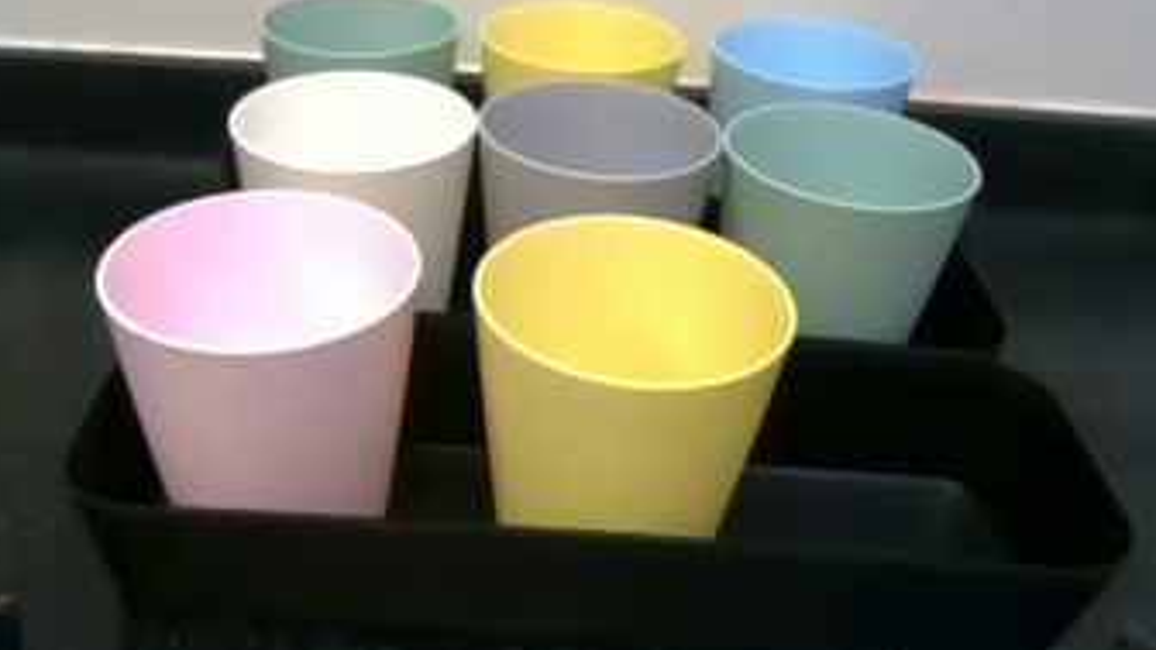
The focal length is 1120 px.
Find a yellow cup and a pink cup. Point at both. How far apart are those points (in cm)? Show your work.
Yellow cup: pixel (634, 311), depth ≈ 30.4 cm
Pink cup: pixel (259, 280), depth ≈ 29.9 cm
Offset across the image ≈ 10.1 cm
Depth offset = 30.4 - 29.9 = 0.5 cm
Distance = √(offset across the image² + depth offset²) = √(10.1² + 0.5²) = 10.1 cm
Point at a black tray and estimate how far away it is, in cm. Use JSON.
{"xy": [954, 472], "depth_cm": 34.3}
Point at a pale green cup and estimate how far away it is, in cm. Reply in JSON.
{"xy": [359, 22], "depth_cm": 45.3}
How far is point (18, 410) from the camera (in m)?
0.36
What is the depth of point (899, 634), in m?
0.27
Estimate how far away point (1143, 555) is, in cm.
32.6
